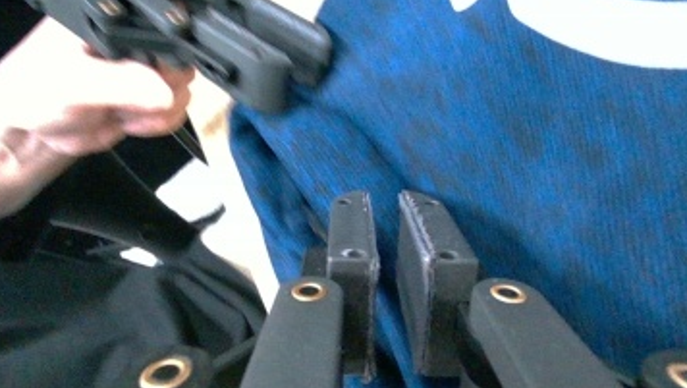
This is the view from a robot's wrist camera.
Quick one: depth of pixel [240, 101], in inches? 6.2 inches
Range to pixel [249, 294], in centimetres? 31.6 centimetres
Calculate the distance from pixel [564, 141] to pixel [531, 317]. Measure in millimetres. 64 millimetres
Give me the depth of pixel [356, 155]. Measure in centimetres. 13.2 centimetres
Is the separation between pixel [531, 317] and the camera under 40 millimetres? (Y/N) N
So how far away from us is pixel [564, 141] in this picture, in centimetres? 11.0 centimetres
